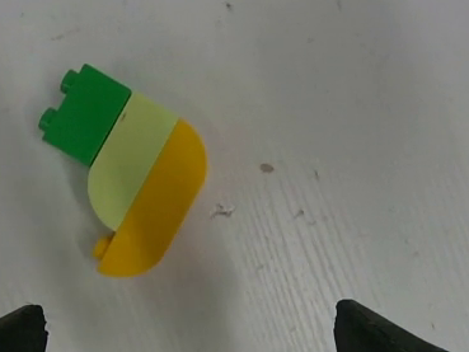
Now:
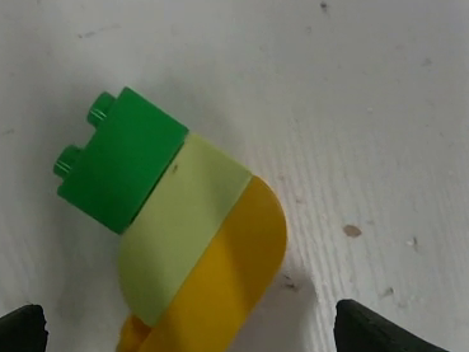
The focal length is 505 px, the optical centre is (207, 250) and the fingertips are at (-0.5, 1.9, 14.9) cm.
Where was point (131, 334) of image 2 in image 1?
[100, 241]
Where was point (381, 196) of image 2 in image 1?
[287, 140]
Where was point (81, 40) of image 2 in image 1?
[54, 41]
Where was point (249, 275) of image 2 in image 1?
[181, 188]
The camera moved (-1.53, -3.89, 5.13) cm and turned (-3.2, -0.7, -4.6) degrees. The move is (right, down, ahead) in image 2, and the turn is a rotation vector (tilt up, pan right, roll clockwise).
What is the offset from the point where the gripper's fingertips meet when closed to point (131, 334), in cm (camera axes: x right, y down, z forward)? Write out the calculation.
Match in image 1: (100, 241)
Lens distortion: small
With the camera's turn undone = (100, 241) rotated by (3.2, 0.7, 4.6) degrees = (108, 204)
Parallax in y = 204 - 334 = -130 px
Pixels from centre = 204 - 250 = -46 px
Depth = (focal length * move down - pixels from centre * move ahead) / parallax = (505 * (-3.89) - (-46) * 5.13) / (-130) = (-1964.45 - (-235.98)) / (-130) = -1728.47 / (-130) = 13.3 cm
Right of the camera = (x - centre x) * depth / focal length = (131 - 207) * 13.3 / 505 = -2.0 cm
Down from the camera = (y - centre y) * depth / focal length = (334 - 250) * 13.3 / 505 = 2.2 cm
From the fingertips = (right, down, depth) - fingertips = (-2.0, 2.2, 13.3) - (-0.5, 1.9, 14.9) = (-1.5, 0.3, -1.6) cm
Would closing now pinch that exact spot? maybe
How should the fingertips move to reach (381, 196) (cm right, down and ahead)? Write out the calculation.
Match in image 1: (287, 140)
Lens distortion: small
With the camera's turn undone = (287, 140) rotated by (3.2, 0.7, 4.6) degrees = (304, 117)
Parallax in y = 117 - 196 = -79 px
Pixels from centre = 117 - 250 = -133 px
Depth = (focal length * move down - pixels from centre * move ahead) / parallax = (505 * (-3.89) - (-133) * 5.13) / (-79) = (-1964.45 - (-682.29)) / (-79) = -1282.16 / (-79) = 16.2 cm
Right of the camera = (x - centre x) * depth / focal length = (381 - 207) * 16.2 / 505 = 5.6 cm
Down from the camera = (y - centre y) * depth / focal length = (196 - 250) * 16.2 / 505 = -1.7 cm
From the fingertips = (right, down, depth) - fingertips = (5.6, -1.7, 16.2) - (-0.5, 1.9, 14.9) = (6.1, -3.6, 1.3) cm
Would closing now pinch that exact spot? no
